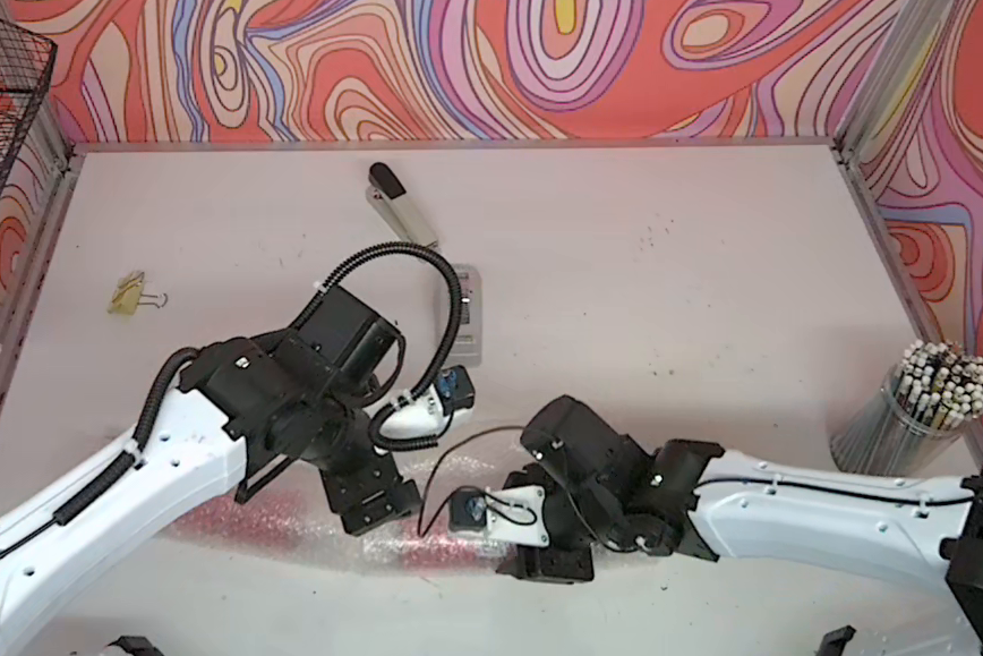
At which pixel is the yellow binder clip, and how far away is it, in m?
(126, 299), 1.035 m
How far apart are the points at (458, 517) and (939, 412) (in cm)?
45.6
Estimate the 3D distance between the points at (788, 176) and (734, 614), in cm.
63.2
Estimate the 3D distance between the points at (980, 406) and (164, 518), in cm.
72.2
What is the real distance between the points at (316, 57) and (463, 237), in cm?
32.2
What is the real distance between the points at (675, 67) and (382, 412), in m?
0.740
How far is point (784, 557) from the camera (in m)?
0.565
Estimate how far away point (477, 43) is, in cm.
114.4
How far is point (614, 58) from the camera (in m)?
1.165
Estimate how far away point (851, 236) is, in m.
1.130
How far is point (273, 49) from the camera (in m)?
1.145
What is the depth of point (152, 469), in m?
0.490
